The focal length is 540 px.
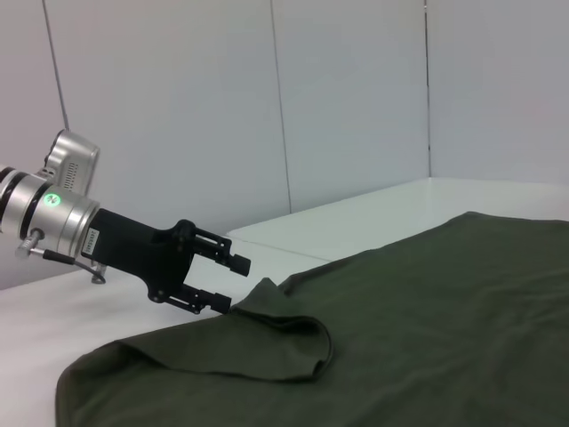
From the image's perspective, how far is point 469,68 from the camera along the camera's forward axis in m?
1.167

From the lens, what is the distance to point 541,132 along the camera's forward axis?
3.544 feet

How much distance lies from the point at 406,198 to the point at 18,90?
0.725 meters

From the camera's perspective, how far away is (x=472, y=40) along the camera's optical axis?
1146 mm

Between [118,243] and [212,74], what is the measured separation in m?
0.516

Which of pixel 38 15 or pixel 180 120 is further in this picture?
pixel 180 120

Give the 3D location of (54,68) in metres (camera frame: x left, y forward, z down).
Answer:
(0.346, 0.799, -0.215)

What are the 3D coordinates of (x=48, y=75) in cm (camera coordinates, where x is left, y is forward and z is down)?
(35.4, 79.5, -20.4)

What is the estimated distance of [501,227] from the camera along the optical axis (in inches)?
31.74

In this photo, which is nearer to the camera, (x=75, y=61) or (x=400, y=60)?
(x=75, y=61)

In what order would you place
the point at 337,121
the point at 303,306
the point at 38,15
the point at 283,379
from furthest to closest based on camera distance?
the point at 337,121
the point at 38,15
the point at 303,306
the point at 283,379

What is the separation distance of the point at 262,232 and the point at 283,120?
0.801ft

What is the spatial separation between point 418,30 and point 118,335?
977mm

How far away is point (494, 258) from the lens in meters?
0.668

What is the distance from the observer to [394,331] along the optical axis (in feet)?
1.595

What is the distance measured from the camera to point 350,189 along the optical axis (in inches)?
46.57

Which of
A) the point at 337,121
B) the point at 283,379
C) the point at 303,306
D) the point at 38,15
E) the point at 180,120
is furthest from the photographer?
the point at 337,121

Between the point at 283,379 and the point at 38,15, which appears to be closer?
the point at 283,379

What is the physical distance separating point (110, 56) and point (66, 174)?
33.6 cm

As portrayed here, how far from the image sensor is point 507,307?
51.8cm

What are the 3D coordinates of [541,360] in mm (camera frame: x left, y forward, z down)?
(-192, 415, 111)

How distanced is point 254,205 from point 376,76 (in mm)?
402

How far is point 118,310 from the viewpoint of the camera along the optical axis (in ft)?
2.022
